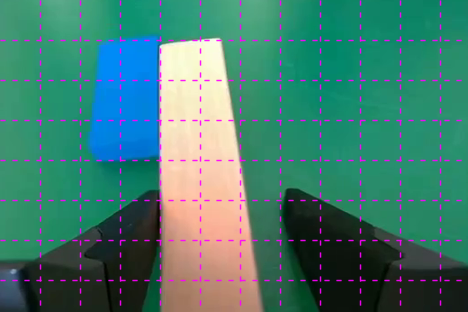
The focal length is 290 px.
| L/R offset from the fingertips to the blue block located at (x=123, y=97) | Left 4 centimetres |
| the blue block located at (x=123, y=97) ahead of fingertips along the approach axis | 3 centimetres |
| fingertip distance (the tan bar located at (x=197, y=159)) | 2 centimetres |
